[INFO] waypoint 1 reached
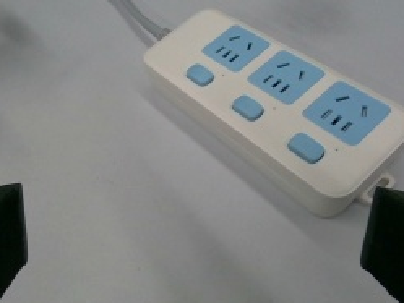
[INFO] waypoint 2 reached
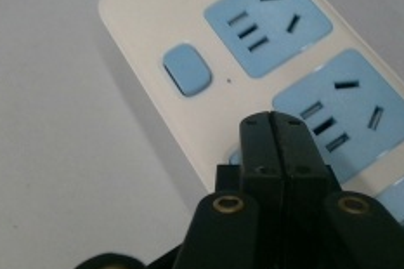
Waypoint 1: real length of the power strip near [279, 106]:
17.5 cm.
